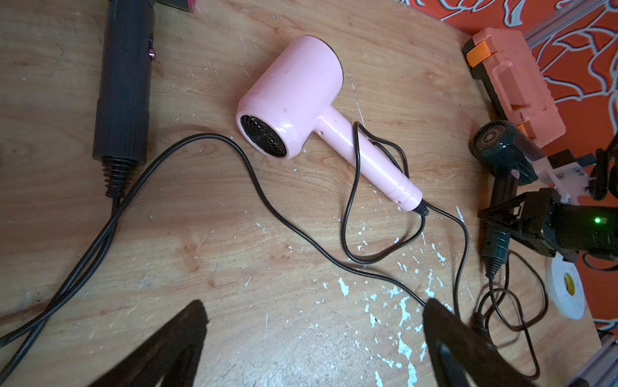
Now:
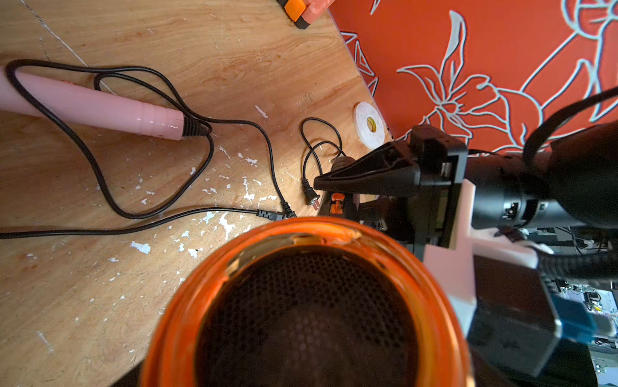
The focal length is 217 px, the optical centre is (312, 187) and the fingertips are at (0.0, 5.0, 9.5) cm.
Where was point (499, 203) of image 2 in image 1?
out of view
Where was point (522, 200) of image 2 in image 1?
out of view
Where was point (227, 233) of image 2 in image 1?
[402, 319]
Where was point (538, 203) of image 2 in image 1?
out of view
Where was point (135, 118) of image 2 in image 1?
[395, 182]
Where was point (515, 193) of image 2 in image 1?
out of view
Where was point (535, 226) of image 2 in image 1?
out of view
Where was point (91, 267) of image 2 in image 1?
[312, 282]
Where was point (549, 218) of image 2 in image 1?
out of view
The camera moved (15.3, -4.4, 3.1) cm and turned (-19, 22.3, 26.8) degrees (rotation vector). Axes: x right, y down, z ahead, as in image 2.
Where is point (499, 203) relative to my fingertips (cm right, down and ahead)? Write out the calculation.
Same point in image 1: out of view, so can't triangulate
Depth ≈ 16.4 cm
Right of the camera = (x - centre x) × depth / focal length = (499 - 312) × 16.4 / 217 = 14.1 cm
Down from the camera = (y - centre y) × depth / focal length = (203 - 187) × 16.4 / 217 = 1.2 cm
Offset = (right, down, depth) - fingertips = (14.1, 1.2, 16.4) - (0.0, 5.0, 9.5) = (14.1, -3.8, 6.9) cm
Would closing now pinch that exact spot? no
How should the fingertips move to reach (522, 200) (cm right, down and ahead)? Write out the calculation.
Same point in image 1: out of view, so can't triangulate
Depth ≈ 16.5 cm
Right of the camera = (x - centre x) × depth / focal length = (522 - 312) × 16.5 / 217 = 16.0 cm
Down from the camera = (y - centre y) × depth / focal length = (200 - 187) × 16.5 / 217 = 1.0 cm
Offset = (right, down, depth) - fingertips = (16.0, 1.0, 16.5) - (0.0, 5.0, 9.5) = (16.0, -4.0, 7.0) cm
Would closing now pinch that exact spot? no
